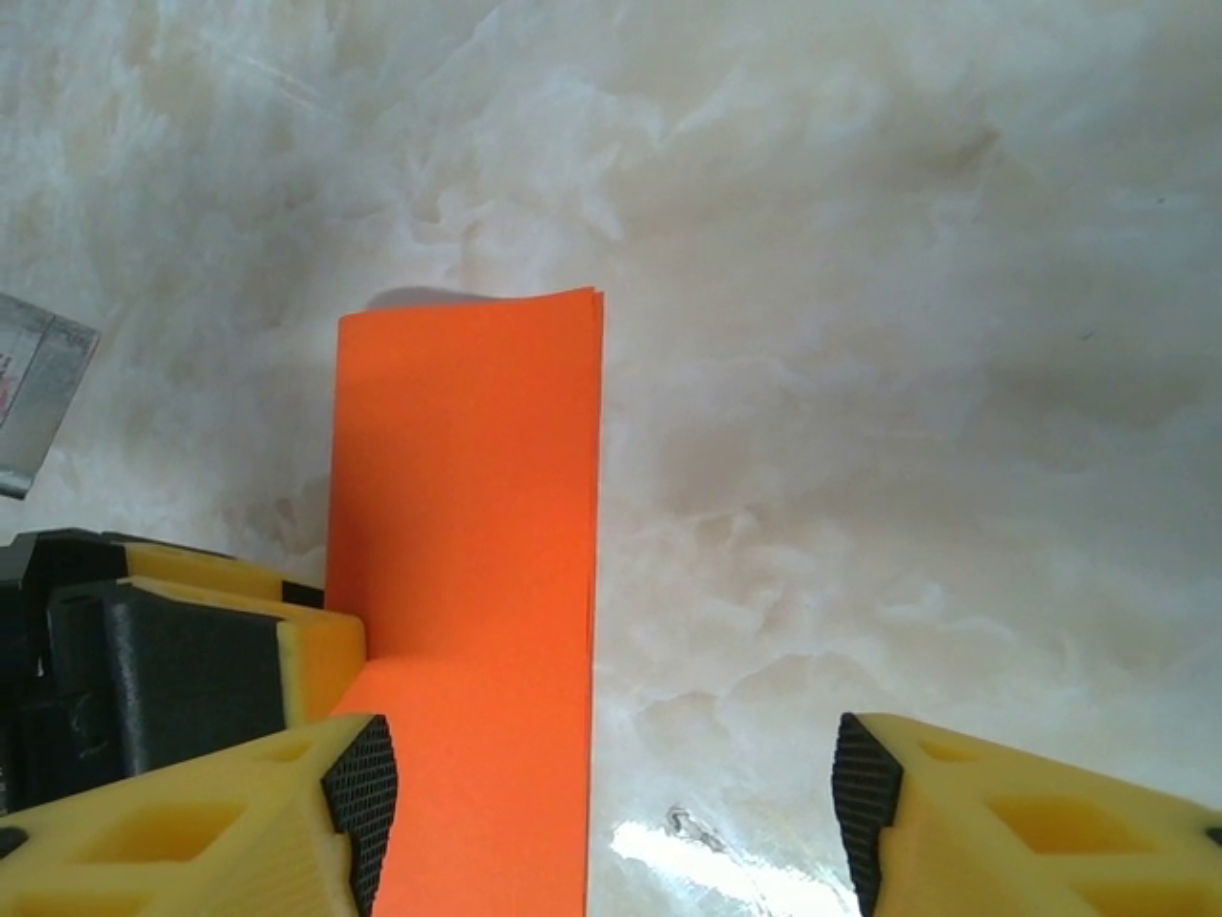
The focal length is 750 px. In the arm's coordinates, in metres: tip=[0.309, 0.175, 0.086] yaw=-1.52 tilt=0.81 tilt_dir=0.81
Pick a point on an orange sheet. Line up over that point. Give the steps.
Orange sheet: pixel (464, 486)
Spot straight below the gripper: (829, 668)
Gap right in the picture ≈ -0.104 m
Gap up in the picture ≈ 0.042 m
Picture right, in the arm's axes = (cos(yaw), sin(yaw)) = (cos(-1.52), sin(-1.52)) = (0.051, -0.999)
Picture up, in the arm's axes = (-sin(yaw), cos(yaw)) = (0.999, 0.051)
Move = gap right * picture right + gap up * picture up = -0.104 * (0.051, -0.999) + 0.042 * (0.999, 0.051) = (0.037, 0.106) m
Goal = tip + move = (0.309, 0.175) + (0.037, 0.106) = (0.346, 0.281) m
Length of the move = sqrt(0.037^2 + 0.106^2) = 0.112 m
Lined up before moving (within 0.02 m)? 0.112 >= 0.02, so no
